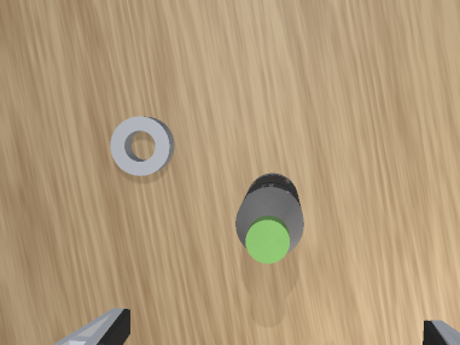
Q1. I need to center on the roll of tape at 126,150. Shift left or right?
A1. I'm going with left.

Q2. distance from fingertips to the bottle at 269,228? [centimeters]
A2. About 14.2 centimeters.

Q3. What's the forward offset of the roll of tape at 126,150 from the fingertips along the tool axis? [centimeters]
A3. Estimated 28.3 centimeters.

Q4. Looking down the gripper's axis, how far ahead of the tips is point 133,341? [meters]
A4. Roughly 0.290 meters.

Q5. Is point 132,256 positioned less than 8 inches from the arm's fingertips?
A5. no

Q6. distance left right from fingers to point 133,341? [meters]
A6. About 0.159 meters to the left, I think.

